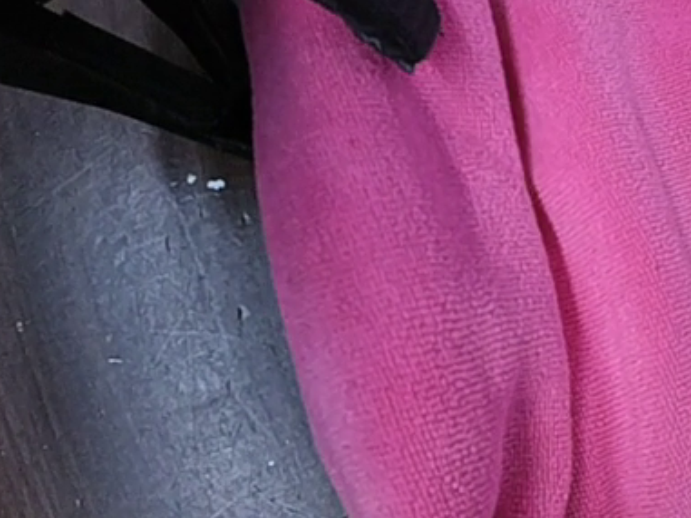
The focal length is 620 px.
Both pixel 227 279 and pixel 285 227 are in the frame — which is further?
pixel 227 279

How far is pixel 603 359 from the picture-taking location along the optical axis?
0.353 ft

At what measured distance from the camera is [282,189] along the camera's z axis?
0.325 ft

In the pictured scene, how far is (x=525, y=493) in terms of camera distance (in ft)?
0.310

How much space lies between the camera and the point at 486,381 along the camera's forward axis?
3.38 inches

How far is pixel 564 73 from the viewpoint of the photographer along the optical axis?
11.9cm

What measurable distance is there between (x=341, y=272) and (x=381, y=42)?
0.119ft

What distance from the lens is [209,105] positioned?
11.3cm

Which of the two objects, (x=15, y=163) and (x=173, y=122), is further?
(x=15, y=163)

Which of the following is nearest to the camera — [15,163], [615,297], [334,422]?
[334,422]

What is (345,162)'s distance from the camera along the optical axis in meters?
0.094

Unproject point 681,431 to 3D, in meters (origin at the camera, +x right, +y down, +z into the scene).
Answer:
(0.063, 0.034, 0.102)

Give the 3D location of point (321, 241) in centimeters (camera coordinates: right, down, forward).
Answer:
(-0.4, -0.3, 9.3)

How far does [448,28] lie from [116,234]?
3.84 inches

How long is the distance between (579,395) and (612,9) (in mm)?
86

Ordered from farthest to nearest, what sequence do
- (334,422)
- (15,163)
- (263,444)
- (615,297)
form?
(15,163), (263,444), (615,297), (334,422)

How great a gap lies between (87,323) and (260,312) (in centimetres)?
4.9

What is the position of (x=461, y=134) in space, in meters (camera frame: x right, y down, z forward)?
(0.021, -0.023, 0.110)

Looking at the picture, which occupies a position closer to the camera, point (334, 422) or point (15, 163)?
point (334, 422)

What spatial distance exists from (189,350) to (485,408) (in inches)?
3.31

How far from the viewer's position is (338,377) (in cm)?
8.8

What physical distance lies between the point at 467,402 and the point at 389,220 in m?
0.029

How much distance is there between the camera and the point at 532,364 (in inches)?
3.85
